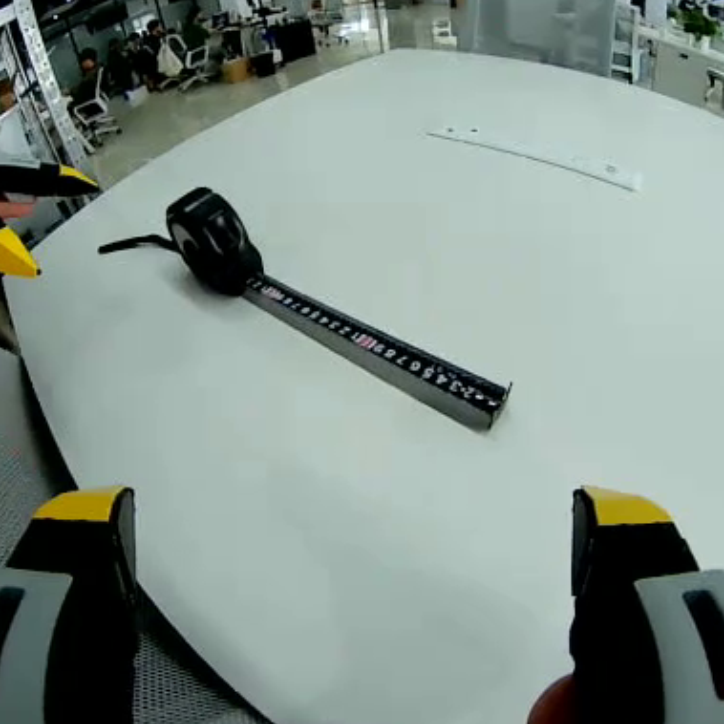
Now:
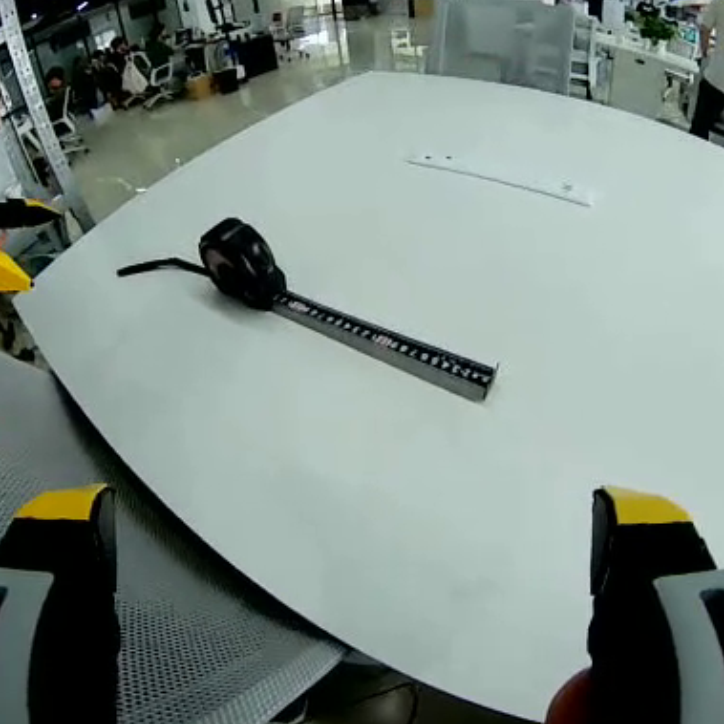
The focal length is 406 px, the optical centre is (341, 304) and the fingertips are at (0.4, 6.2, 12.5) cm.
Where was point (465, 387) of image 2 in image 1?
[465, 412]
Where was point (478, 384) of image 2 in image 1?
[482, 410]
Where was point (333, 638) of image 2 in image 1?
[251, 708]
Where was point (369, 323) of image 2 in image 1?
[350, 318]
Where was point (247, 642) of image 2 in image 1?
[165, 691]
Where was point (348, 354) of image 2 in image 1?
[325, 355]
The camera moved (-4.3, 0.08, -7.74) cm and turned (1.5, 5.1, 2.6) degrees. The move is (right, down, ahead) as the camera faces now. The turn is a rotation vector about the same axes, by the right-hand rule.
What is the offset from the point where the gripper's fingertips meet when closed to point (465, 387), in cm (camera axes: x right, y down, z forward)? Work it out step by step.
In image 1: (465, 412)
Lens distortion: small
Corrected for the turn = (465, 412) rotated by (-1.5, -5.1, -2.6) degrees = (432, 416)
Shift in x = 432 - 465 = -33 px
Pixels from centre = 432 - 341 = 91 px
Depth = (focal length · move right - pixels from centre · move ahead) / shift = (406 · (-4.3) - 91 · (-7.74)) / (-33) = (-1745.8 - (-704.34)) / (-33) = -1041.46 / (-33) = 31.6 cm
Right of the camera ≈ 10.0 cm
Down from the camera ≈ 6.8 cm
From the fingertips = (right, down, depth) - fingertips = (10.0, 6.8, 31.6) - (0.4, 6.2, 12.5) = (9.6, 0.6, 19.1) cm
Between the fingers? no
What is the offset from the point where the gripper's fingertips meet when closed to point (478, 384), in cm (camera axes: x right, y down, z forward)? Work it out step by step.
In image 1: (482, 410)
Lens distortion: small
Corrected for the turn = (482, 410) rotated by (-1.5, -5.1, -2.6) degrees = (448, 413)
Shift in x = 448 - 478 = -30 px
Pixels from centre = 448 - 341 = 107 px
Depth = (focal length · move right - pixels from centre · move ahead) / shift = (406 · (-4.3) - 107 · (-7.74)) / (-30) = (-1745.8 - (-828.18)) / (-30) = -917.62 / (-30) = 30.6 cm
Right of the camera ≈ 10.9 cm
Down from the camera ≈ 6.4 cm
From the fingertips = (right, down, depth) - fingertips = (10.9, 6.4, 30.6) - (0.4, 6.2, 12.5) = (10.5, 0.2, 18.1) cm
Between the fingers? no
